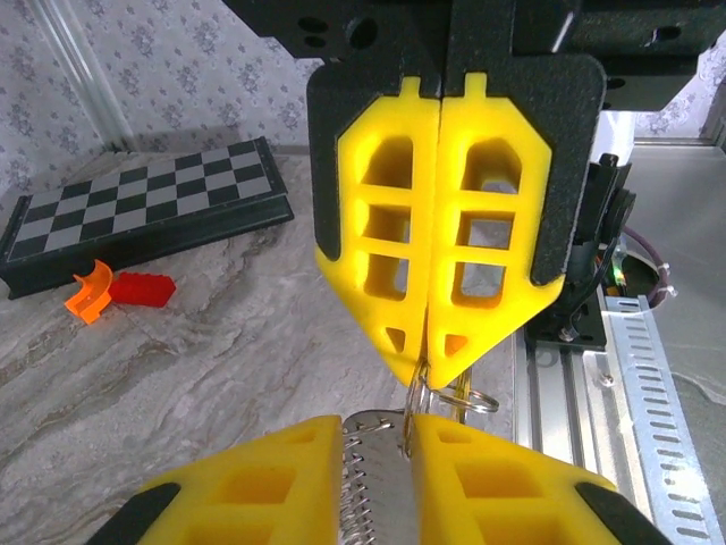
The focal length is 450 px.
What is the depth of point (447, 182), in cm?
8.3
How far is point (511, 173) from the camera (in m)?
0.089
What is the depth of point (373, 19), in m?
0.082
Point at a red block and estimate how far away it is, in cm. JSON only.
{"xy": [134, 288], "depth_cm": 49.6}
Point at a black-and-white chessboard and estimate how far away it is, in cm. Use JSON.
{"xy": [127, 218], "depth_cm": 55.9}
